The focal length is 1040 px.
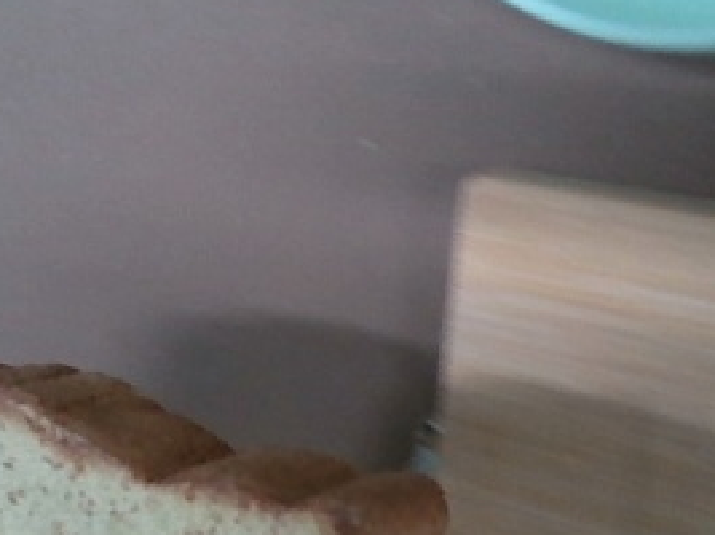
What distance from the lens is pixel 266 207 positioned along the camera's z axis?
27.2 centimetres

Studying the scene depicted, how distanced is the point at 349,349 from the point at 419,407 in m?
0.02

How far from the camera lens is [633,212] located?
21.4 cm

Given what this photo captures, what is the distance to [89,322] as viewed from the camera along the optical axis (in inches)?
12.36

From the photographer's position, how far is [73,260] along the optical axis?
31.1cm

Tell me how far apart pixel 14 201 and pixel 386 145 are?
130mm

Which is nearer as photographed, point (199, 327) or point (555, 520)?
point (555, 520)

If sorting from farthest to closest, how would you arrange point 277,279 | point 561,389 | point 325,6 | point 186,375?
1. point 186,375
2. point 277,279
3. point 325,6
4. point 561,389

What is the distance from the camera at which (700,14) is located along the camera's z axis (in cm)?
16.9

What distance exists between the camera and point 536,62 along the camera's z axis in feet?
0.75

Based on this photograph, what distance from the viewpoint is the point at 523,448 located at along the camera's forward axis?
0.24 meters

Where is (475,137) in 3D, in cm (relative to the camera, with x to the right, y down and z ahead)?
(2.7, -2.9, 23.9)

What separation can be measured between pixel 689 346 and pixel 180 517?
0.12 metres

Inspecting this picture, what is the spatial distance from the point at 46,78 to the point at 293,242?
0.298ft

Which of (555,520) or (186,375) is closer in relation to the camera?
(555,520)

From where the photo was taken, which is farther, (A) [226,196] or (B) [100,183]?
(B) [100,183]

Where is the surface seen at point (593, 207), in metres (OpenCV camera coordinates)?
(0.049, -0.012, 0.219)

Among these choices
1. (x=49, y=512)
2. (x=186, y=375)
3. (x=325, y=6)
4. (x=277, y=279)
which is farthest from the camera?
(x=186, y=375)

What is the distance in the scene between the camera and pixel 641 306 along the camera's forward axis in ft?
0.71

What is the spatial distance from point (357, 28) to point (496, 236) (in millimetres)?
60

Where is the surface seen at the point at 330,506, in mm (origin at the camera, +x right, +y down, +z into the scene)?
(-4, 32, 138)

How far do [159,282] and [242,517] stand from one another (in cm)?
16.0

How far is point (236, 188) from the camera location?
0.28m
